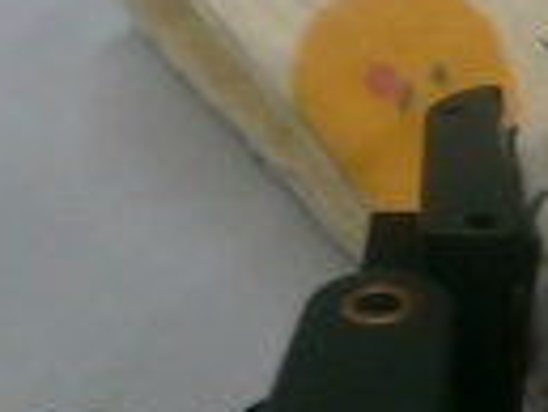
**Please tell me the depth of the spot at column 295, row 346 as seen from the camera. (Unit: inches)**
2.9 inches

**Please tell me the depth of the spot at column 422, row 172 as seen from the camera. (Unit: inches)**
3.7 inches

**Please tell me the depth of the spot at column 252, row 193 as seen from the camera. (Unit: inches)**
5.8 inches

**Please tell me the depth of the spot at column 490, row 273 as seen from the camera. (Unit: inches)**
3.2 inches

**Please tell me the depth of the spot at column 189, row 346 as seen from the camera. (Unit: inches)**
5.3 inches

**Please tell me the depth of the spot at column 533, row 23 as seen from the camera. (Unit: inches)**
5.5 inches

